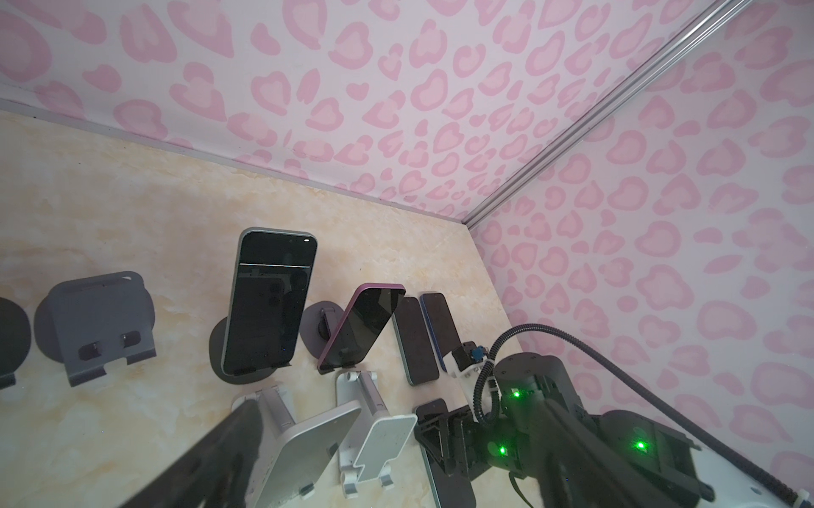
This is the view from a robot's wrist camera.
Relative to the gripper, the grey stand at (94, 318) is on the left.
The left-right offset of the back phone at (408, 318) with respect to the end effector is 1.1 inches to the right.
Depth aside, aligning with the white stand at (374, 441) needs a move of 0.9 inches to the left and 9.2 inches down.
The estimated depth of the dark round phone stand at (323, 314) from the camera is 16.7 inches.
Along where the gripper points, the separation between its tips and the white stand at (374, 441) is 5.4 inches.
With respect to the gripper tips, the lateral displacement of the dark round phone stand at (323, 314) is 4.1 inches to the left.
In this image, the depth of the back phone at (408, 318) is roughly 20.8 inches.
